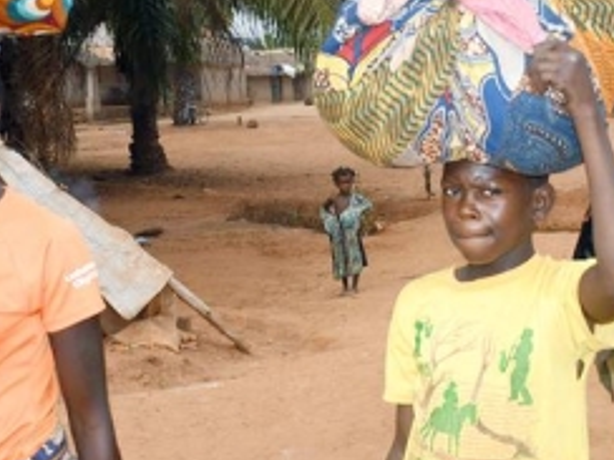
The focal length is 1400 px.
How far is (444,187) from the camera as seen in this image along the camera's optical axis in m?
2.55

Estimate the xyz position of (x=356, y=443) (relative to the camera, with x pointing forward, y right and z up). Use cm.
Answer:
(600, 21, -92)

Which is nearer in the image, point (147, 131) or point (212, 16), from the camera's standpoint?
point (212, 16)

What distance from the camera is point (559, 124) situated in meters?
2.38

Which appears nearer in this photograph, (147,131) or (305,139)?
(147,131)

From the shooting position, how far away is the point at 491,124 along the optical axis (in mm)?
2403

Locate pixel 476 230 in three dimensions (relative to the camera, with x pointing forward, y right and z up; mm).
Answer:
(2487, 303, 0)

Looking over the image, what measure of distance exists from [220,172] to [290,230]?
8.06 meters

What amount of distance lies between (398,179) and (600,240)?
18552mm

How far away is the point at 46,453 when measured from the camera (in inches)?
99.4

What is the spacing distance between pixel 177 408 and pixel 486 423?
179 inches

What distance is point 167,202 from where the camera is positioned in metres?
18.4

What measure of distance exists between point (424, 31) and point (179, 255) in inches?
434

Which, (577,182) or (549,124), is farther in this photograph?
(577,182)

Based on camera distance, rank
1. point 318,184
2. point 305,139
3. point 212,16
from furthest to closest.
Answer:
point 305,139
point 318,184
point 212,16

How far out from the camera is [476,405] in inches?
97.0

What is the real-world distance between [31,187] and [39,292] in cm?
531

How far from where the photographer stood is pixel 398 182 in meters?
20.5

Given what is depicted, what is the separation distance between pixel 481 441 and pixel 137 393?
16.6 ft

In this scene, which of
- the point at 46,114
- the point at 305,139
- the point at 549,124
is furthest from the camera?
the point at 305,139

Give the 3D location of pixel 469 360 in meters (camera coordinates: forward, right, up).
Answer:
(2.48, 0.29, -0.23)

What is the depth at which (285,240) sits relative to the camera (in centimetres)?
1417

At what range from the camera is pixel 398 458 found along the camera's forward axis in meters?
2.63
